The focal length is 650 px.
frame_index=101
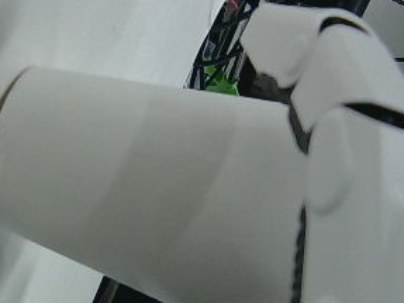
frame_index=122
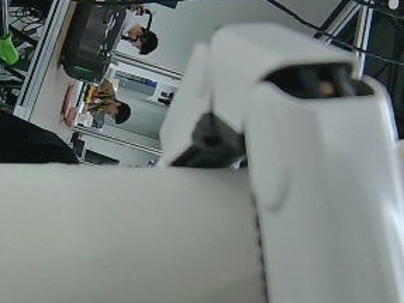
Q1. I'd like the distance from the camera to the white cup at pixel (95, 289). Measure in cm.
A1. 10.3 cm.

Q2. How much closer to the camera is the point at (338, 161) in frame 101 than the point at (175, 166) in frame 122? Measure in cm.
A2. 4.1 cm.

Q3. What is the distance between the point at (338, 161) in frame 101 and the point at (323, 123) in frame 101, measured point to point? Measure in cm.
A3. 0.7 cm.

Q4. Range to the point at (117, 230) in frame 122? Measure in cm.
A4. 10.8 cm.

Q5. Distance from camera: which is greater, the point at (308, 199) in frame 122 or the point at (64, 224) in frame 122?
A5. The point at (64, 224) in frame 122.

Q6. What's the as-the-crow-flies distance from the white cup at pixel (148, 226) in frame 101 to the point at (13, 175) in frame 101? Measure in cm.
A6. 4.3 cm.

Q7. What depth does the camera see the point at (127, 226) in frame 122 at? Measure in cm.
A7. 10.9 cm.

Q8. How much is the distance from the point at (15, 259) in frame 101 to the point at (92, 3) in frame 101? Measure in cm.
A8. 10.2 cm.

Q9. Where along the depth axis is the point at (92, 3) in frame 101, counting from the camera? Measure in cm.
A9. 23.8 cm.

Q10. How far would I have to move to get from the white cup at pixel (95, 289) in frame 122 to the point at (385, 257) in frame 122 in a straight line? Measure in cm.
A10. 4.7 cm.

